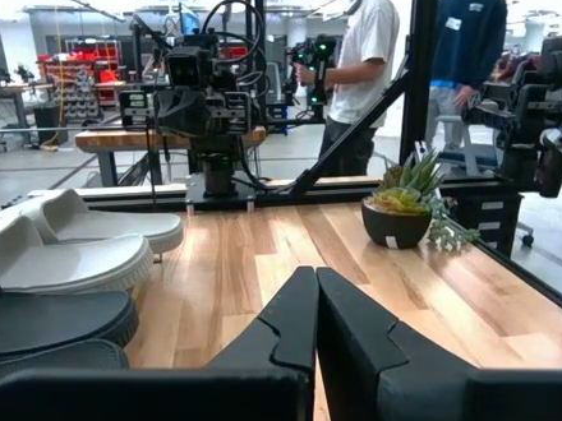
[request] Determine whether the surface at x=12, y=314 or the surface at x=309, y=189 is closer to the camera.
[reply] Going with the surface at x=12, y=314.
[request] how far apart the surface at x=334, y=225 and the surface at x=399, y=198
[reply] The distance is about 14.5 cm.
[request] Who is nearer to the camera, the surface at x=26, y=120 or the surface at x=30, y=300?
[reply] The surface at x=30, y=300 is closer to the camera.
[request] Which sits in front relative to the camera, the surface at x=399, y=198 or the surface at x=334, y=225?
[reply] The surface at x=399, y=198 sits closer.
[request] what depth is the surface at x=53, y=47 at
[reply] That's 457.9 cm.
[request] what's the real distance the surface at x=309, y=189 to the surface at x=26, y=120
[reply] roughly 500.4 cm
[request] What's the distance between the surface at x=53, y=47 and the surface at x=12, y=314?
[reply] roughly 520.8 cm
